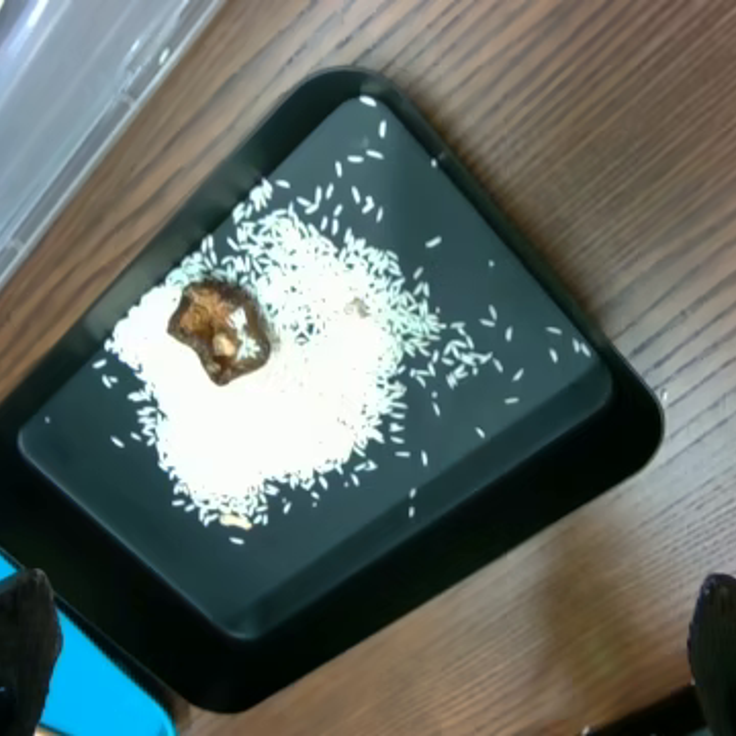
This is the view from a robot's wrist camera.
Question: How far must the jaws travel forward to reach the level of the black tray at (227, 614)?
Answer: 19.9cm.

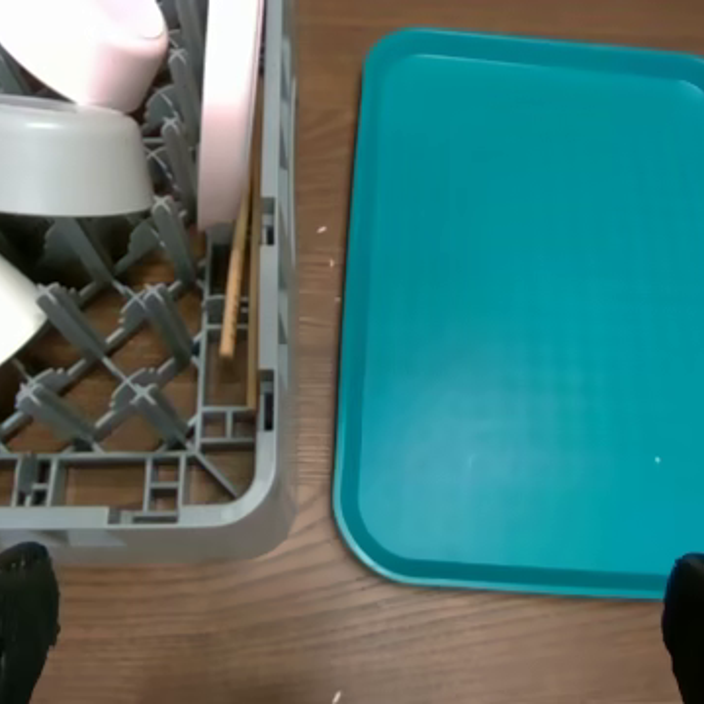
Question: How far must the jaws travel forward to reach the level of the teal tray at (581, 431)?
Answer: 26.6cm.

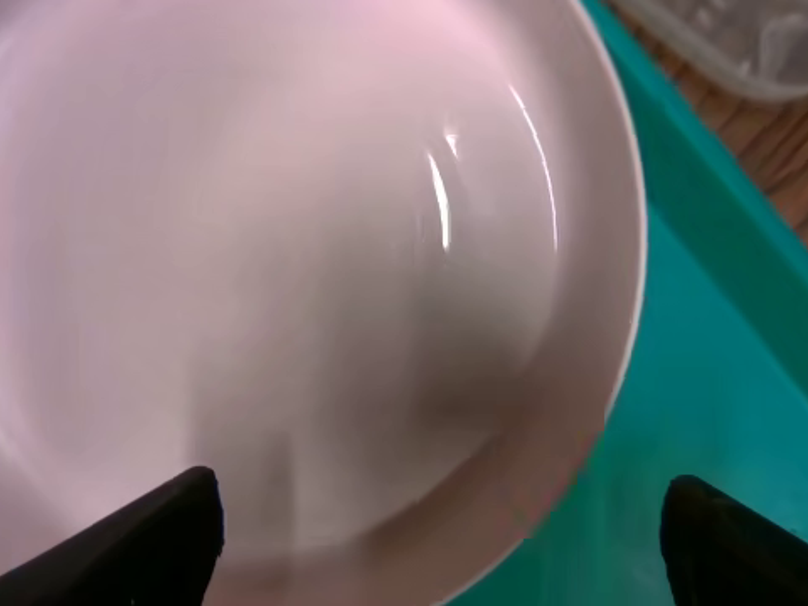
Question: How far must the jaws travel forward to reach the level of the white plate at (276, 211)?
Answer: 7.2cm.

